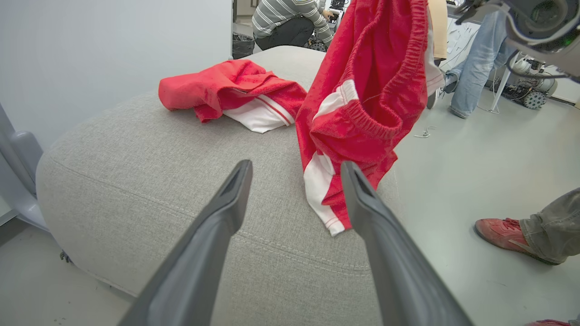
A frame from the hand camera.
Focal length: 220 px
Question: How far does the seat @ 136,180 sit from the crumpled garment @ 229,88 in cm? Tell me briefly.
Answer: Just about 16.1 centimetres.

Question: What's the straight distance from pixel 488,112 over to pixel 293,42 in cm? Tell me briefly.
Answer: Best guess: 169.5 centimetres.

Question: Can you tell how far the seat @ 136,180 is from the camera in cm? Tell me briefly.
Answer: Depth: 26.2 centimetres.

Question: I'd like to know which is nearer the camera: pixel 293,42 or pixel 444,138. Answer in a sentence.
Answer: Pixel 444,138 sits closer.

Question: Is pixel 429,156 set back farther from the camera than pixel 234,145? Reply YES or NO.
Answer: YES.

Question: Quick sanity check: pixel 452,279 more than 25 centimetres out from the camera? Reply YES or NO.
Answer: YES.

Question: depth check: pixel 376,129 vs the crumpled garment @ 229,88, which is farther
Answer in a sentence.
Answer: That's the crumpled garment @ 229,88.

